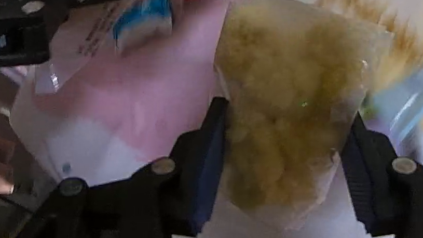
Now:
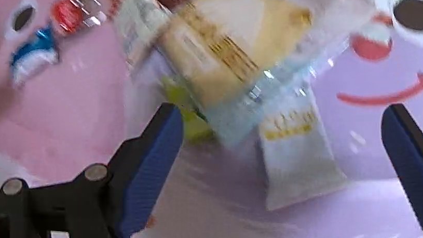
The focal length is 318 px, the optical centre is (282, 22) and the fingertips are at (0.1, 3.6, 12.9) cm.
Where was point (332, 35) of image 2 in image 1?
out of view
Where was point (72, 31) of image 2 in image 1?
out of view
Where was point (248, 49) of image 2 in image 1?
[415, 38]
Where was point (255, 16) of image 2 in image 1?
[417, 4]
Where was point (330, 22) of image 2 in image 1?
out of view
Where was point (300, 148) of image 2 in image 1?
out of view
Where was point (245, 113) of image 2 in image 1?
[413, 103]
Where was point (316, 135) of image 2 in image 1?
out of view
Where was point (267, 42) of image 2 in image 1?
out of view
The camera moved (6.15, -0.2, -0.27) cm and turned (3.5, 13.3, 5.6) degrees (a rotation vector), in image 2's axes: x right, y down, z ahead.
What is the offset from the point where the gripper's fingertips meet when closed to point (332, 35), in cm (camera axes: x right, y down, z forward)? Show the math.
Match in image 1: out of view, so can't triangulate
Depth ≈ 19.6 cm
Right of the camera = (x - centre x) × depth / focal length = (332 - 282) × 19.6 / 318 = 3.1 cm
Down from the camera = (y - centre y) × depth / focal length = (35 - 22) × 19.6 / 318 = 0.8 cm
Offset = (right, down, depth) - fingertips = (3.1, 0.8, 19.6) - (0.1, 3.6, 12.9) = (3.0, -2.8, 6.7) cm
Would closing now pinch that exact spot? no
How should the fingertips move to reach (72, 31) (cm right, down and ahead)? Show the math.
Match in image 1: out of view, so can't triangulate
Depth ≈ 27.0 cm
Right of the camera ≈ -21.2 cm
Down from the camera ≈ 0.9 cm
Offset = (right, down, depth) - fingertips = (-21.2, 0.9, 27.0) - (0.1, 3.6, 12.9) = (-21.3, -2.7, 14.1) cm
Would closing now pinch that exact spot? no
